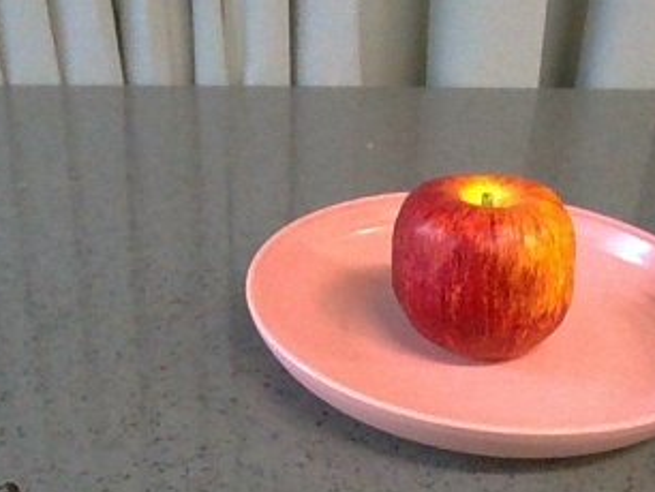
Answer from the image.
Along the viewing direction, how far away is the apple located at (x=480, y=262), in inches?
Estimated at 11.8 in.

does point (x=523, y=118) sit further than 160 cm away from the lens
Nope

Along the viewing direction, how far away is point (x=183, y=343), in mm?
Its depth is about 349 mm.

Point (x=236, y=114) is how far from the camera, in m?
I'd estimate 0.650 m.

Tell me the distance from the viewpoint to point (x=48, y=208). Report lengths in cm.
Its depth is about 47.9 cm.

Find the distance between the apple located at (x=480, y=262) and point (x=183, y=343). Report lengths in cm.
About 12.8 cm, straight-line.

